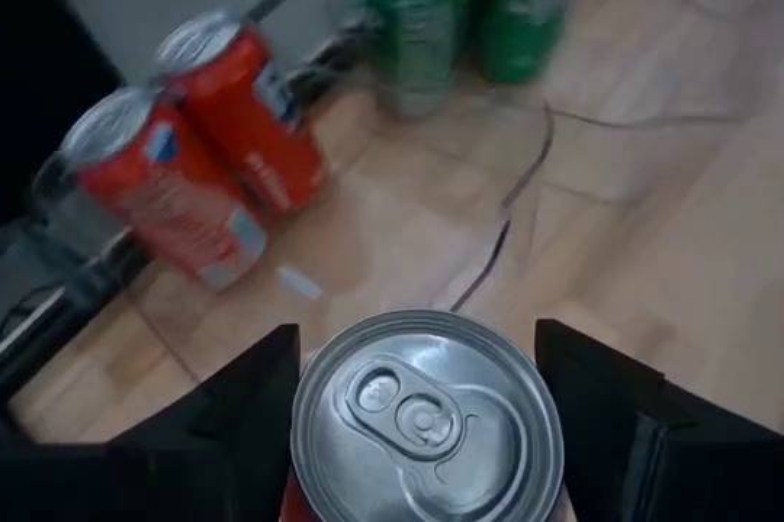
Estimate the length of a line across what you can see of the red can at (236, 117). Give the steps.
Real span: about 5.3 cm
Edge pixels: (208, 134), (288, 89)
Span in the image = sqrt((288 - 208)^2 + (134 - 89)^2) = 92 px
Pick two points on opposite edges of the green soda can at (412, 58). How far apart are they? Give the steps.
Real span: about 5.8 cm
Edge pixels: (370, 58), (453, 58)
Span in the image = 453 - 370 = 83 px
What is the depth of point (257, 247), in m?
0.324
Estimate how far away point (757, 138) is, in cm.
34.7
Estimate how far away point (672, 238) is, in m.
0.326
